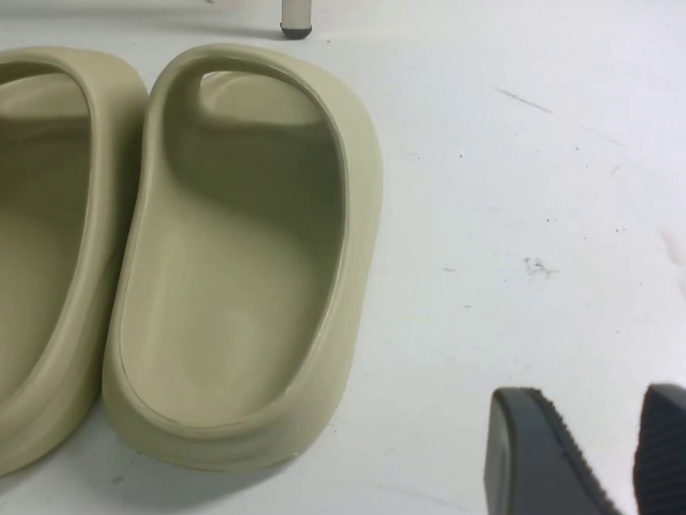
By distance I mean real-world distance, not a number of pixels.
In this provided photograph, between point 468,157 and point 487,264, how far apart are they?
0.085 m

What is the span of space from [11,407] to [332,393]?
11.2 cm

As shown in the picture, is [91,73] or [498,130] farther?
[498,130]

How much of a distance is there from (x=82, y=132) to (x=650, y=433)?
29.2 cm

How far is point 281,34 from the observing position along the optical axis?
491 mm

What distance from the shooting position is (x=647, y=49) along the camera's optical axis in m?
0.491

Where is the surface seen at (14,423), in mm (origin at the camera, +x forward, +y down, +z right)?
(226, 55, -110)

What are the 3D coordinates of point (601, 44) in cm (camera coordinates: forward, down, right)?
(49.4, -14.6, 17.6)

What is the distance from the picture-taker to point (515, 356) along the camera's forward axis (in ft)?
0.971

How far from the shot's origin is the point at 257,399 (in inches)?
9.74

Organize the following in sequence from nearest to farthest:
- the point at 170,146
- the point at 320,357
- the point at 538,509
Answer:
1. the point at 538,509
2. the point at 320,357
3. the point at 170,146

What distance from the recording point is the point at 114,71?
0.319m

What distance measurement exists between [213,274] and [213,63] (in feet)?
0.301

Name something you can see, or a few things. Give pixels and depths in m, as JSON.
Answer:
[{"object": "slides", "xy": [237, 256], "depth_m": 0.298}]

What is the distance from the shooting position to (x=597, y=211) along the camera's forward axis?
1.204ft

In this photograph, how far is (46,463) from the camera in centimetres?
24.7

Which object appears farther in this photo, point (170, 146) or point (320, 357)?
point (170, 146)

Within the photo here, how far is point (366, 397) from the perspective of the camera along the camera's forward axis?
0.906ft
